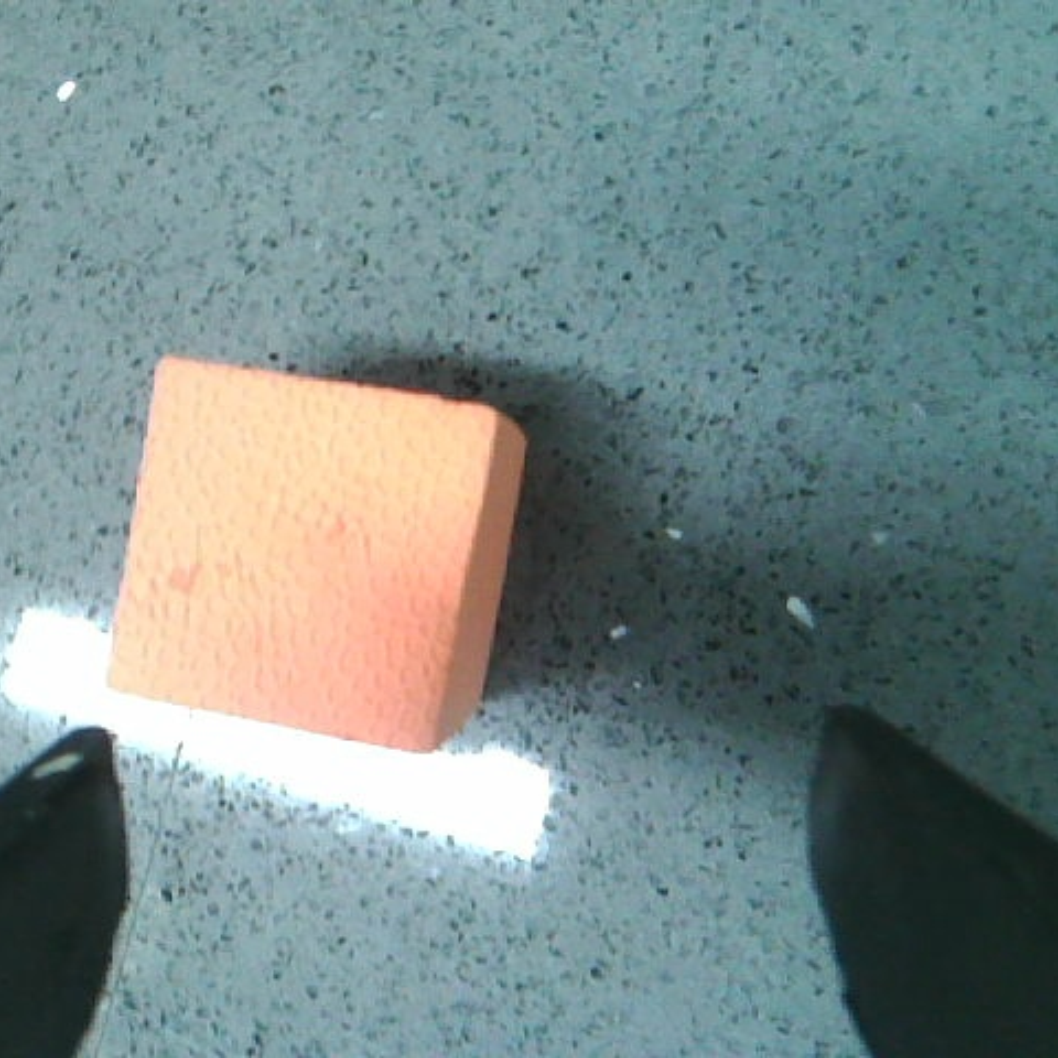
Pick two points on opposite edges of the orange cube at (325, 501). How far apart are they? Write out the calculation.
Physical span ≈ 5.8 cm
Edge pixels: (288, 725), (346, 381)
Span in the image = √((346 − 288)² + (725 − 381)²) = 349 px
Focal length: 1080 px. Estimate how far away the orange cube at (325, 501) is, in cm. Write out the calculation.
Depth = focal length × physical span ÷ span in the image = 1080 × 5.8 ÷ 349 = 17.9 cm
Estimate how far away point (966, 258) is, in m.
0.229
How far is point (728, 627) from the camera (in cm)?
23.2
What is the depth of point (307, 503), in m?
0.183
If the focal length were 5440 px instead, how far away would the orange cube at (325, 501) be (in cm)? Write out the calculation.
Depth = focal length × physical span ÷ span in the image = 5440 × 5.8 ÷ 349 = 90.4 cm
